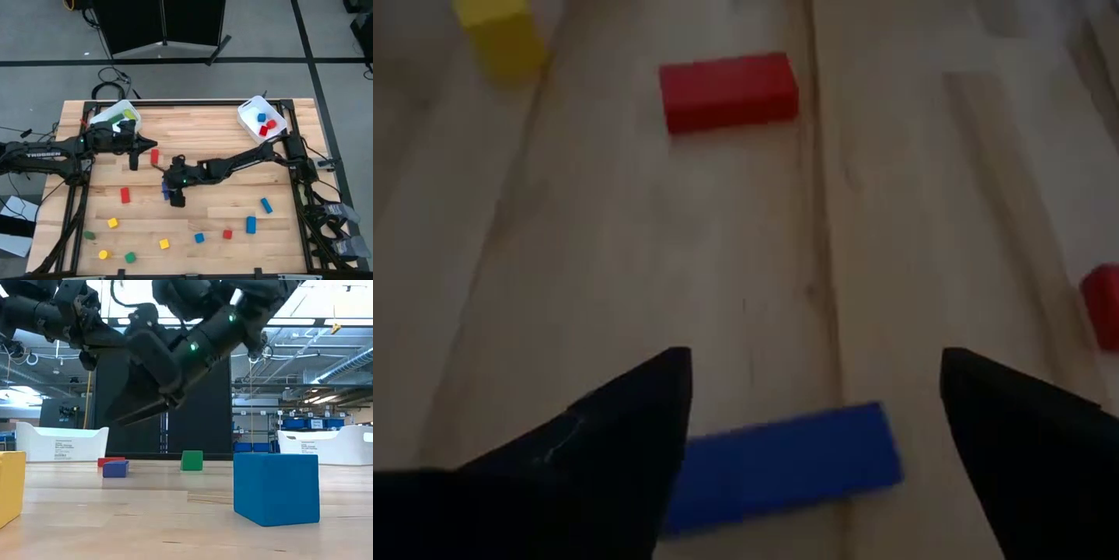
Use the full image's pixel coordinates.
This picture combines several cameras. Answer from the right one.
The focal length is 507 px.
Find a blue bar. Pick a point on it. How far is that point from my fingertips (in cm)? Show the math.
Where the fingertips would meet: at (821, 369), depth: about 10.9 cm
Blue bar: at (783, 464), depth: about 15.1 cm
Ahead = object depth - fingertip depth = 15.1 - 10.9 = 4.2 cm
Right of the fingertips: about -0.7 cm
Down from the fingertips: about 3.6 cm
Distance = sqrt(ahead^2 + right^2 + down^2) = sqrt(4.2^2 + (-0.7)^2 + 3.6^2) = 5.6 cm
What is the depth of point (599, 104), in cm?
25.0
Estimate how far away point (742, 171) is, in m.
0.228
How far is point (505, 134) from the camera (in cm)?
23.9
